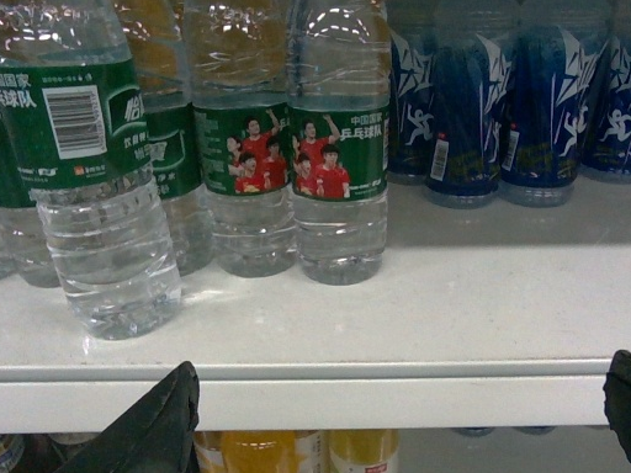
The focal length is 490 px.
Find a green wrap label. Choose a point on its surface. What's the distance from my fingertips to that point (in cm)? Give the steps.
Where the fingertips would meet: pixel (394, 374), depth ~ 10.1 cm
Green wrap label: pixel (74, 118), depth ~ 21.7 cm
Ahead = object depth - fingertip depth = 21.7 - 10.1 = 11.6 cm
Right of the fingertips ~ -13.1 cm
Down from the fingertips ~ -8.7 cm
Total distance = sqrt(ahead**2 + right**2 + down**2) = sqrt(11.6**2 + (-13.1)**2 + (-8.7)**2) = 19.5 cm
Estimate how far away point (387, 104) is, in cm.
28.8
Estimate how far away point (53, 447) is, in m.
0.48
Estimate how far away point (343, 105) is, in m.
0.27
